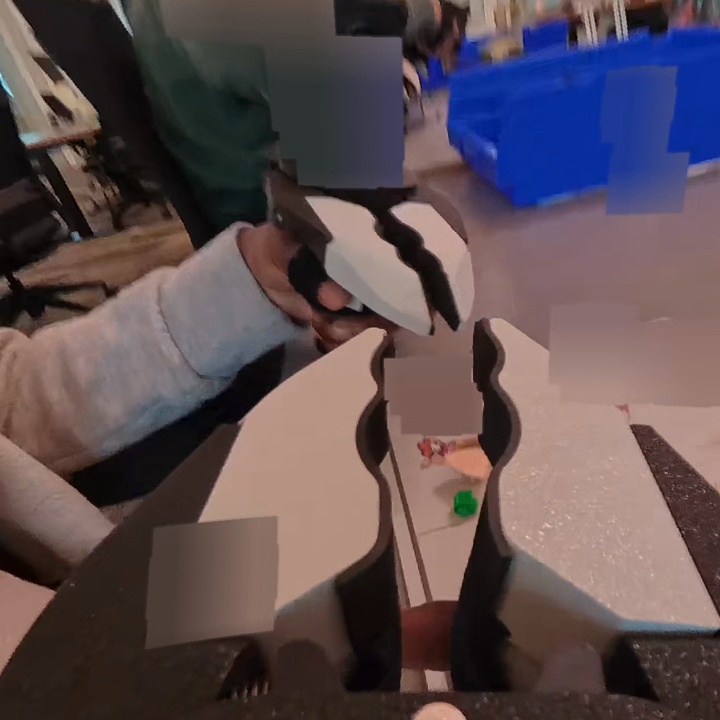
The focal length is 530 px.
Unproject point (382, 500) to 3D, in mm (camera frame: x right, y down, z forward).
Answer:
(4, 21, 78)

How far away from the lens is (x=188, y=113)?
0.896 metres

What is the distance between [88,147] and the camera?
14.269ft

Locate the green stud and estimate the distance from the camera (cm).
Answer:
(463,502), 20.2 cm

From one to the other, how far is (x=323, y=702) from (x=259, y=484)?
0.037 m

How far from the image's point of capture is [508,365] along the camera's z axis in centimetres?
10.5

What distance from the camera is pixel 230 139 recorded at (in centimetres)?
90.3

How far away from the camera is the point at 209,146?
916 millimetres

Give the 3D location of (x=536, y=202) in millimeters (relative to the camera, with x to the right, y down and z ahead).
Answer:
(175, -150, 492)

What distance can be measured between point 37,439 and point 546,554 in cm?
38.3

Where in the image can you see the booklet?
(664, 432)

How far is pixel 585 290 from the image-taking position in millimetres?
333

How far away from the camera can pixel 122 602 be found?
2.74 inches

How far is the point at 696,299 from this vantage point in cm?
29.0
